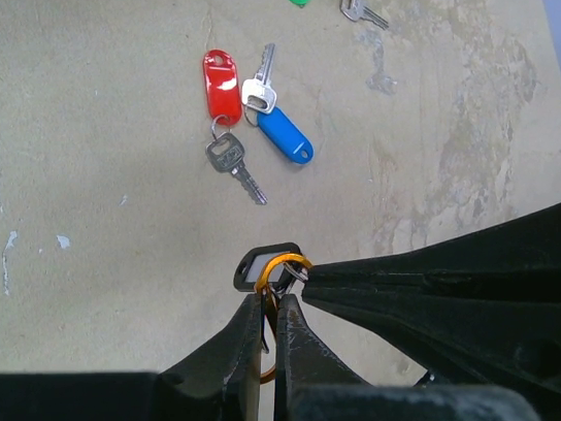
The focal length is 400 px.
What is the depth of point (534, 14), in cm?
50.5
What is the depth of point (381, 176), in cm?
33.5
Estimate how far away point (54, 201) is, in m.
0.20
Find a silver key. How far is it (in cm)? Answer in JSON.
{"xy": [229, 162], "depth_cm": 25.6}
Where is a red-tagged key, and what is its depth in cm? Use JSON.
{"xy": [222, 87], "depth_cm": 25.3}
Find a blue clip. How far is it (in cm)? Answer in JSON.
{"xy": [274, 124], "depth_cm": 27.1}
